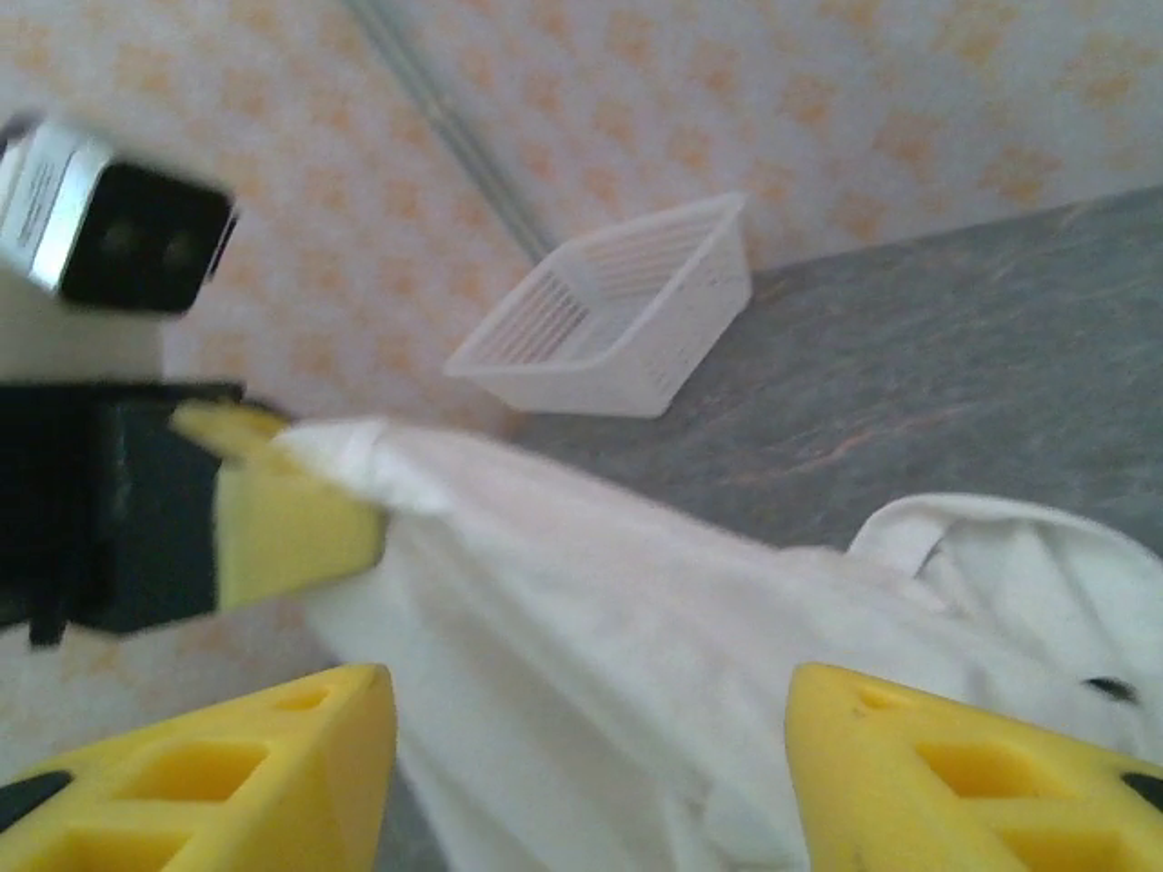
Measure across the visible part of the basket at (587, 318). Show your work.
True size ≈ 31.9 cm
Opposite edges: (533, 409), (735, 192)
Apparent size = √((735 − 533)² + (409 − 192)²) = 296 px
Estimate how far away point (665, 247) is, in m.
0.82
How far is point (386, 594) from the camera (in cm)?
17.8
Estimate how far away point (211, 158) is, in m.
0.73
